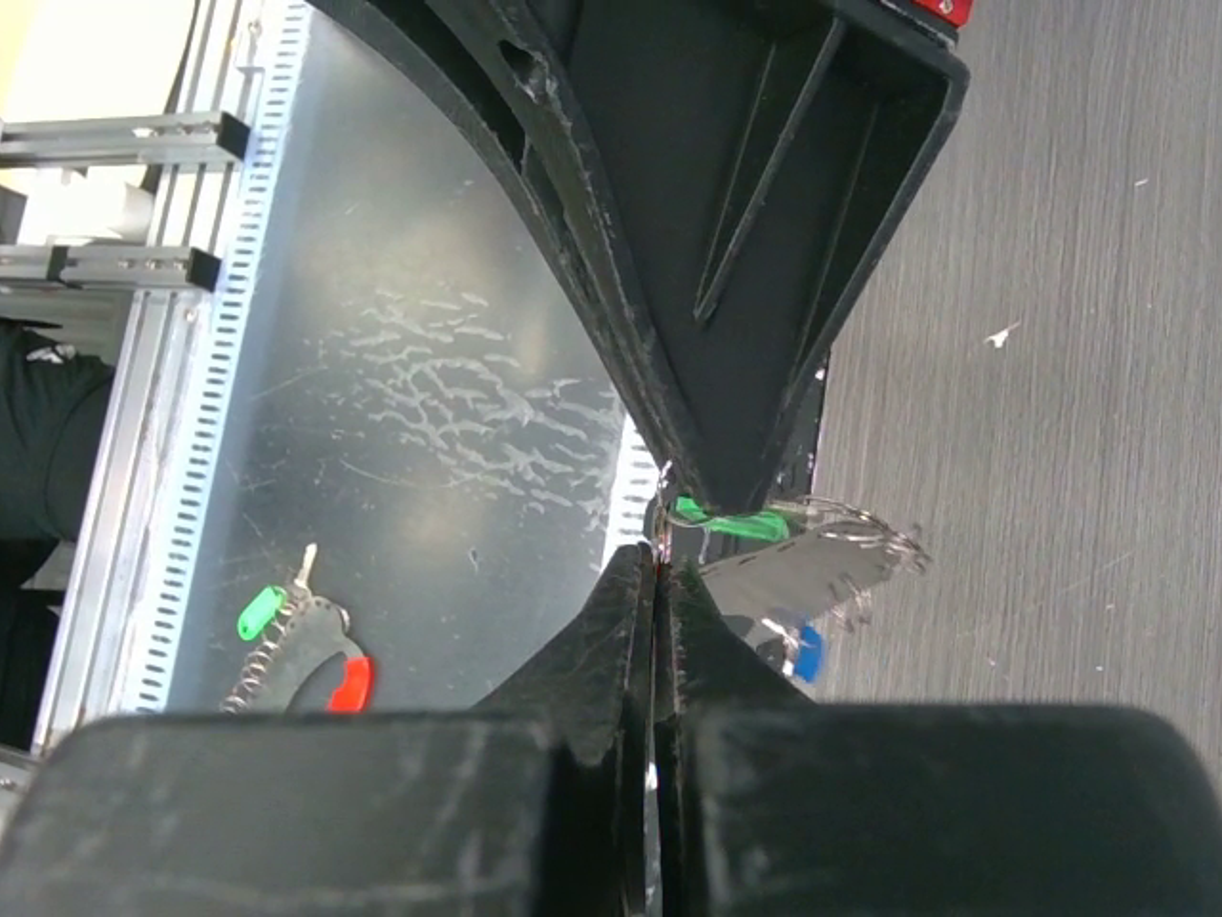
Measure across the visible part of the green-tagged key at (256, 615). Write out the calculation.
True size ≈ 5.1 cm
Edge pixels: (239, 635), (282, 586)
Apparent size = √((282 − 239)² + (635 − 586)²) = 65 px
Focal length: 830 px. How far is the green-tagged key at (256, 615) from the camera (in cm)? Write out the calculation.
Depth = focal length × true size / apparent size = 830 × 5.1 / 65 = 65.1 cm
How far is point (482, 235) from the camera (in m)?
0.607
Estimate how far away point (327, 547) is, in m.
0.608
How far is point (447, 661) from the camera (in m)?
0.568
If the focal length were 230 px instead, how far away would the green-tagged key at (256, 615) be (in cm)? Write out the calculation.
Depth = focal length × true size / apparent size = 230 × 5.1 / 65 = 18.0 cm
